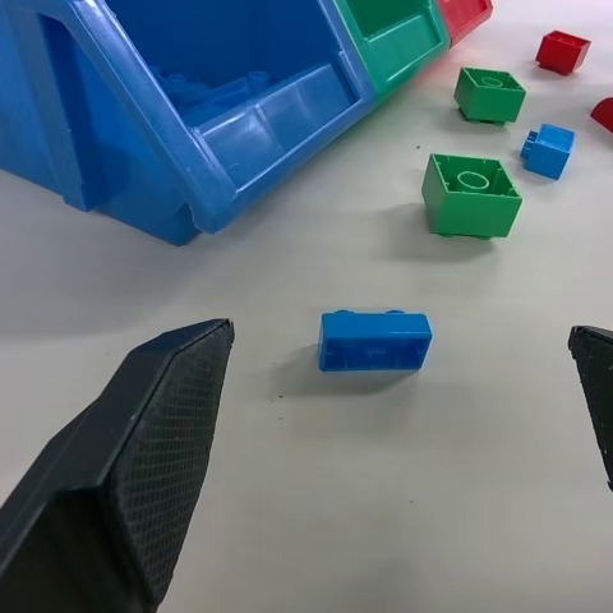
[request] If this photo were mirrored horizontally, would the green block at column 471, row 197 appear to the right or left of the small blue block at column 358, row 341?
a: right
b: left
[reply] b: left
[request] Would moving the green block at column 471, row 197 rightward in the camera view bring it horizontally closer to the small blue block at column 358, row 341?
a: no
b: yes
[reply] a: no
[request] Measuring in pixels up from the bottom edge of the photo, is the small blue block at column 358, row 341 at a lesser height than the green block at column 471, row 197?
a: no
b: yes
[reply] b: yes
